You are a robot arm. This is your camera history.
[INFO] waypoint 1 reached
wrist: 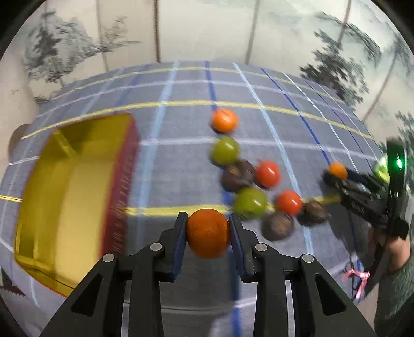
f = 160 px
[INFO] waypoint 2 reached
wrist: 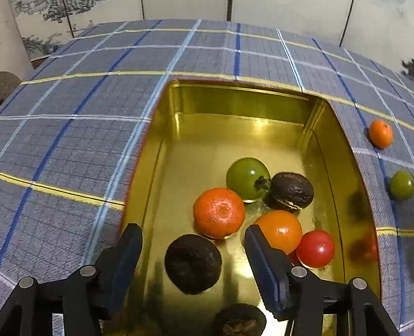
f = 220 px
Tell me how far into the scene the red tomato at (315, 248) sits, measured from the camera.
0.139 meters
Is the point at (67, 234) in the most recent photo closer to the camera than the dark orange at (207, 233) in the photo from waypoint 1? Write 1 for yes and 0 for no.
0
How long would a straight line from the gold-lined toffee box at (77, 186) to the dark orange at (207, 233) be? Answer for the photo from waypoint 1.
0.206 meters
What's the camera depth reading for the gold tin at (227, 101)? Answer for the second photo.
0.227 meters
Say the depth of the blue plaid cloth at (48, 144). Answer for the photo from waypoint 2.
0.218 meters
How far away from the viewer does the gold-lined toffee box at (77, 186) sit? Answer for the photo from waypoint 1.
0.175 meters
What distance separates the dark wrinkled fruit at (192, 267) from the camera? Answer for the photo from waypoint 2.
0.128 meters
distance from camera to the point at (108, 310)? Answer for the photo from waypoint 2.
0.058 meters
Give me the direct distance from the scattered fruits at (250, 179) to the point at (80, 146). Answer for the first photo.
0.282 meters
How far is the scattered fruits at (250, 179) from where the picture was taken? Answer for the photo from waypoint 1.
0.174 meters
